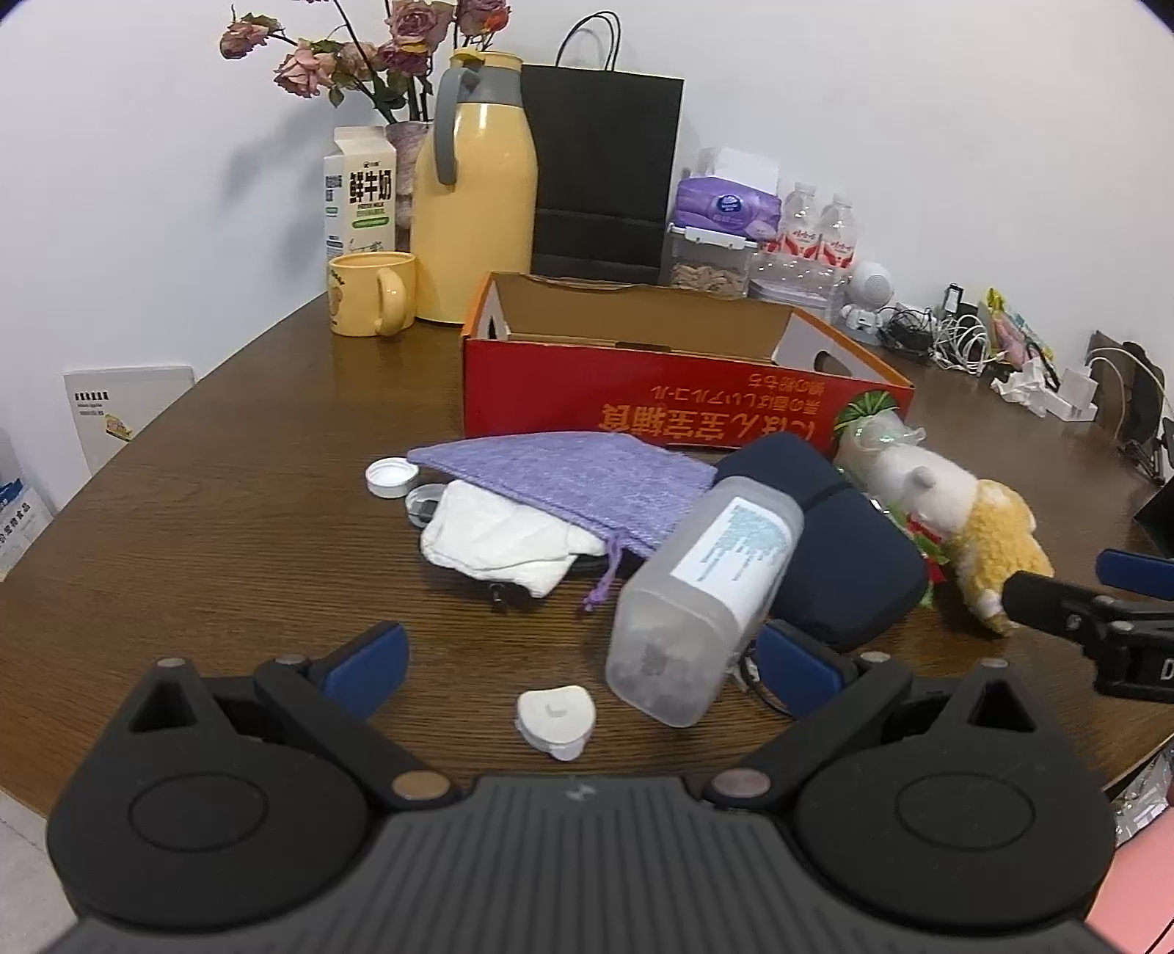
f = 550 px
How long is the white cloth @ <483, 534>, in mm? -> 62
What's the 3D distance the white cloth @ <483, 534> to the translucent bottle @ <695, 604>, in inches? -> 4
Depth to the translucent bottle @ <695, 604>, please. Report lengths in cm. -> 16
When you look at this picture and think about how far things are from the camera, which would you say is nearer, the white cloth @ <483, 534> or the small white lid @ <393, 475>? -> white cloth
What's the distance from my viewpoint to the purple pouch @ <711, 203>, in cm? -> 61
